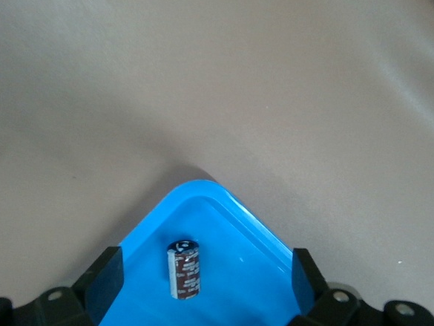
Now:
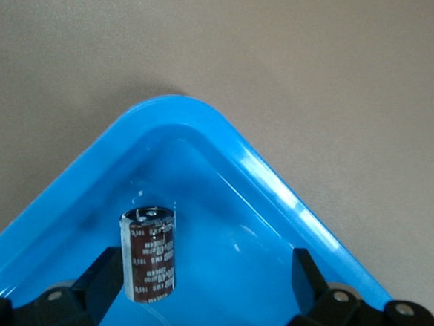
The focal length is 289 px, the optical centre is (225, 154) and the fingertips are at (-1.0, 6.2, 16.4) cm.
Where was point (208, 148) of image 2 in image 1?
[219, 206]
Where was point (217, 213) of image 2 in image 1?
[227, 244]
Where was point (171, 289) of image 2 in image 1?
[198, 291]
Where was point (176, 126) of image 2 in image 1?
[200, 197]
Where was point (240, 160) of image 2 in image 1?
[239, 215]
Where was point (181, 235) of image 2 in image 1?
[204, 258]
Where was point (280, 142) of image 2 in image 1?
[264, 198]
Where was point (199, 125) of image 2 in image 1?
[214, 196]
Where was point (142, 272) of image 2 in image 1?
[182, 281]
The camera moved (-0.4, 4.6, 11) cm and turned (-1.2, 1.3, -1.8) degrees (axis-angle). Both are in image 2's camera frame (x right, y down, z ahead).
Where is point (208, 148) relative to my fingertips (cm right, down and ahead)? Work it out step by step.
Same point in image 1: (219, 206)
Lens distortion: small
With the camera's turn undone = (219, 206) rotated by (1.2, -1.3, 1.8) degrees = (211, 199)
Parallax in y = 199 - 148 = 51 px
Pixels from centre = 199 - 154 = 45 px
Depth = (focal length × move down - pixels from centre × move ahead) / parallax = (289 × 4.6 - 45 × 11) / 51 = (1329.4 - 495) / 51 = 834.4 / 51 = 16.4 cm
Right of the camera = (x - centre x) × depth / focal length = (208 - 225) × 16.4 / 289 = -1.0 cm
Down from the camera = (y - centre y) × depth / focal length = (148 - 154) × 16.4 / 289 = -0.3 cm
From the fingertips = (right, down, depth) - fingertips = (-1.0, -0.3, 16.4) - (-1.0, 6.2, 16.4) = (0.0, -6.5, 0.0) cm
Between the fingers? no
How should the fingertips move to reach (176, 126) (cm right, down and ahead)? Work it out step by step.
Same point in image 1: (200, 197)
Lens distortion: small
With the camera's turn undone = (200, 197) rotated by (1.2, -1.3, 1.8) degrees = (192, 190)
Parallax in y = 190 - 126 = 64 px
Pixels from centre = 190 - 154 = 36 px
Depth = (focal length × move down - pixels from centre × move ahead) / parallax = (289 × 4.6 - 36 × 11) / 64 = (1329.4 - 396) / 64 = 933.4 / 64 = 14.6 cm
Right of the camera = (x - centre x) × depth / focal length = (176 - 225) × 14.6 / 289 = -2.5 cm
Down from the camera = (y - centre y) × depth / focal length = (126 - 154) × 14.6 / 289 = -1.4 cm
From the fingertips = (right, down, depth) - fingertips = (-2.5, -1.4, 14.6) - (-1.0, 6.2, 16.4) = (-1.5, -7.6, -1.8) cm
Between the fingers? no
